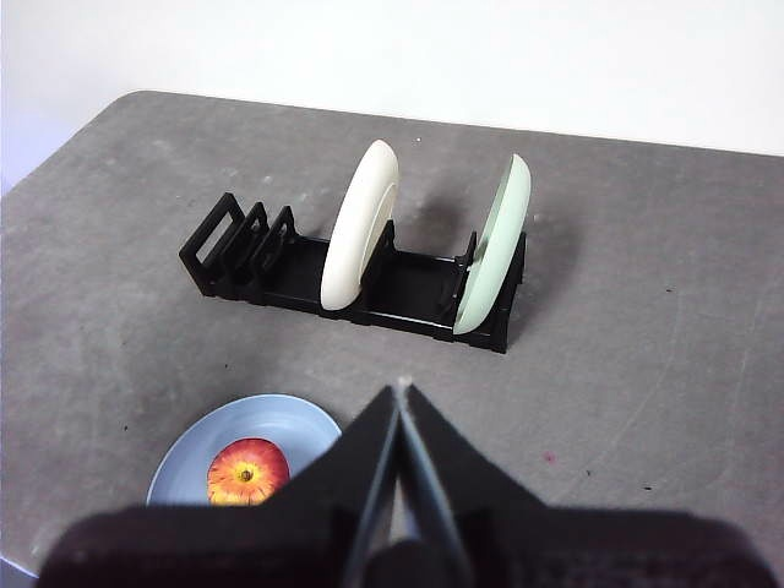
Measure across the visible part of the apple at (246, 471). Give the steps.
Actual span ≈ 7.2 cm
Endpoints: (208, 471), (288, 471)
Span in the image = 288 − 208 = 80 px
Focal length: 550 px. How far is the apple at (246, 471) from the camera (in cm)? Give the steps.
Depth = focal length × actual span / span in the image = 550 × 7.2 / 80 = 49.5 cm
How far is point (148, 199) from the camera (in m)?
0.859
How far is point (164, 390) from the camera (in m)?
0.634
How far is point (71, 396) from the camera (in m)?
0.640
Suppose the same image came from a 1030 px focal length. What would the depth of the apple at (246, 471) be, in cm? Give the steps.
Depth = focal length × actual span / span in the image = 1030 × 7.2 / 80 = 92.7 cm
